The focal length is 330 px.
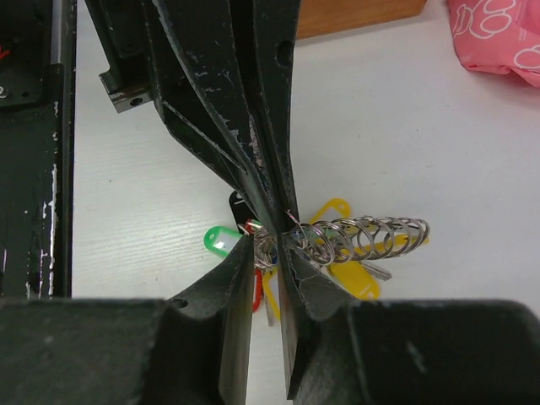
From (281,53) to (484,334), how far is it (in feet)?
0.348

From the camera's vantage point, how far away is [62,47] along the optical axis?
343 mm

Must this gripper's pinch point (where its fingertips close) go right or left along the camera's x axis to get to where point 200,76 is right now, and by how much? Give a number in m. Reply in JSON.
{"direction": "left", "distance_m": 0.020}

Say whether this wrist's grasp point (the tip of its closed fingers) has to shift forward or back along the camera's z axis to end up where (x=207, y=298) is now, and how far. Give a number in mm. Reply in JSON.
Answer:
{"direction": "back", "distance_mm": 71}

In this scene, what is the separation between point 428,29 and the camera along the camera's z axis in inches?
14.11

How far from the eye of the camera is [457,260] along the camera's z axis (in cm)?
27.5

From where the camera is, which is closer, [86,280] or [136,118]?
[86,280]

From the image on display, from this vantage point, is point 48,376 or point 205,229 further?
point 205,229

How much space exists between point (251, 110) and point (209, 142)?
0.030 metres

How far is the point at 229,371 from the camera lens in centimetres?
6.4

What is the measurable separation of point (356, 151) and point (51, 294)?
287 millimetres

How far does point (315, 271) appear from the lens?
100 mm

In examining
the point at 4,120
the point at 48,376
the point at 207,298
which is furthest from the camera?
the point at 4,120

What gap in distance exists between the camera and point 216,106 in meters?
0.111

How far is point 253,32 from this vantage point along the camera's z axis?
0.342ft

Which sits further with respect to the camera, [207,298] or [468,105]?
[468,105]

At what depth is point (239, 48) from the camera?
0.110 meters

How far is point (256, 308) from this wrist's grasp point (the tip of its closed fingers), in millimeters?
128

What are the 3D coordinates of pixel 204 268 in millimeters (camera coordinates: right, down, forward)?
(-54, 53, 270)

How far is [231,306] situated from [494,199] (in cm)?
30.7

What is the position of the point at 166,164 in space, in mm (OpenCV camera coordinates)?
(-94, -36, 301)

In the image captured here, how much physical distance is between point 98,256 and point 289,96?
0.228m

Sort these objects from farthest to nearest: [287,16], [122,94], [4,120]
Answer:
[4,120]
[122,94]
[287,16]

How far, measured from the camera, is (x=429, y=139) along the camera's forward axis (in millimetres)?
312

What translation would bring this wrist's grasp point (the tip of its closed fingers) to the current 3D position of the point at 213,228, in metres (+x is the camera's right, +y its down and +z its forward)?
(-0.046, 0.004, 0.129)

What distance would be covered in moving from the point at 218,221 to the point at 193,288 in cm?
19.9

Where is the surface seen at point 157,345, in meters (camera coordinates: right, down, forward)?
(-0.011, 0.014, 0.033)
